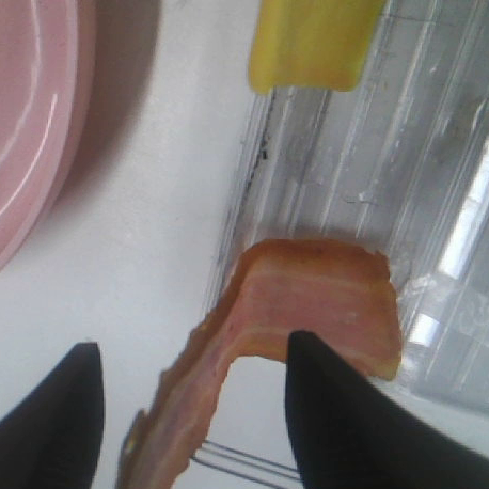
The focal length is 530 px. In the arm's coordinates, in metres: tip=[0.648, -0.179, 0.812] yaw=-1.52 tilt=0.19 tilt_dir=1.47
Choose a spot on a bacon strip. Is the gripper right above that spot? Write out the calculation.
Bacon strip: pixel (313, 295)
Going straight down, the gripper lands at: (186, 375)
Error right in the picture ≈ 0.032 m
Error up in the picture ≈ -0.004 m
Picture right, in the arm's axes = (cos(yaw), sin(yaw)) = (cos(-1.52), sin(-1.52)) = (0.051, -0.999)
Picture up, in the arm's axes = (-sin(yaw), cos(yaw)) = (0.999, 0.051)
Move = error right · picture right + error up · picture up = 0.032 · (0.051, -0.999) + (-0.004) · (0.999, 0.051) = (-0.002, -0.032) m
New position = tip + move = (0.648, -0.179) + (-0.002, -0.032) = (0.646, -0.211) m
Length of the move = √((-0.002)² + (-0.032)²) = 0.032 m
Lined up (within 0.02 m)? 0.032 ≥ 0.02, so no
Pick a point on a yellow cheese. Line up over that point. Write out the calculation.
Yellow cheese: pixel (313, 44)
Going straight down, the gripper lands at: (186, 375)
Error right in the picture ≈ 0.024 m
Error up in the picture ≈ 0.071 m
Picture right, in the arm's axes = (cos(yaw), sin(yaw)) = (cos(-1.52), sin(-1.52)) = (0.051, -0.999)
Picture up, in the arm's axes = (-sin(yaw), cos(yaw)) = (0.999, 0.051)
Move = error right · picture right + error up · picture up = 0.024 · (0.051, -0.999) + 0.071 · (0.999, 0.051) = (0.072, -0.020) m
New position = tip + move = (0.648, -0.179) + (0.072, -0.020) = (0.720, -0.199) m
Length of the move = √(0.072² + (-0.020)²) = 0.075 m
Lined up to begin with (within 0.02 m)? 0.075 ≥ 0.02, so no
